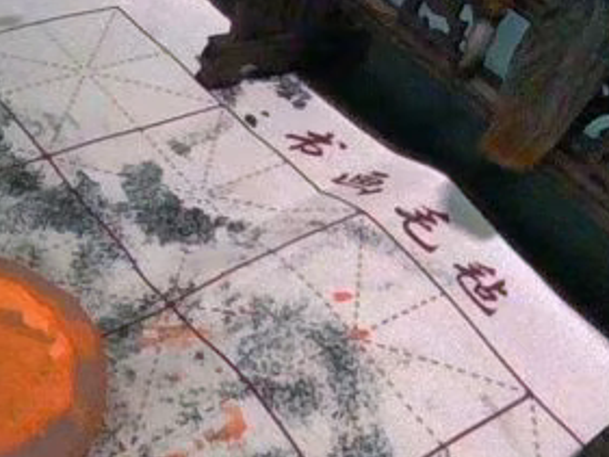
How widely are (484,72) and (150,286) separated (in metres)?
0.168

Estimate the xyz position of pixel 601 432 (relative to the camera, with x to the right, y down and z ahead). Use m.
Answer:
(0.098, 0.069, 0.303)

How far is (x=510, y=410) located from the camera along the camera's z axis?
0.324m

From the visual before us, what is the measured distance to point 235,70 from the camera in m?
0.433

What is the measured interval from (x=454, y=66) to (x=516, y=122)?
0.198ft

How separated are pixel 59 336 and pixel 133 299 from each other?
0.047 metres

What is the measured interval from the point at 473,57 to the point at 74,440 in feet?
0.711

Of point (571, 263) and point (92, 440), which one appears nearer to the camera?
point (92, 440)

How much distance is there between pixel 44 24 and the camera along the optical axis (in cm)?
44.4

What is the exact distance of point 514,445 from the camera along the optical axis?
12.31 inches

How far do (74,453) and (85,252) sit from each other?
0.099m

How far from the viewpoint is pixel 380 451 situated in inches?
11.58

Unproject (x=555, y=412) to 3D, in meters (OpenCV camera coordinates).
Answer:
(0.091, 0.068, 0.329)

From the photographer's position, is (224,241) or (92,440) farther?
(224,241)

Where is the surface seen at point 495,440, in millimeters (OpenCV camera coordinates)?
(66, 75, 311)

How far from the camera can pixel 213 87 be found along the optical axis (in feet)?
1.421

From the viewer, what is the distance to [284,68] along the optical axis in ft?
1.493

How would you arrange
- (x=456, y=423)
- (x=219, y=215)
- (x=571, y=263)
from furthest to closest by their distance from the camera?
1. (x=571, y=263)
2. (x=219, y=215)
3. (x=456, y=423)

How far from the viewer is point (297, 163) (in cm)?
40.3

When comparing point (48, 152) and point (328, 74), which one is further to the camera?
point (328, 74)

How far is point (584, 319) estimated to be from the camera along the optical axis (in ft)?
1.207

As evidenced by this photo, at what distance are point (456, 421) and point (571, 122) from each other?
11.3 centimetres

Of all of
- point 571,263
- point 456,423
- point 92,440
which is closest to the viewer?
point 92,440
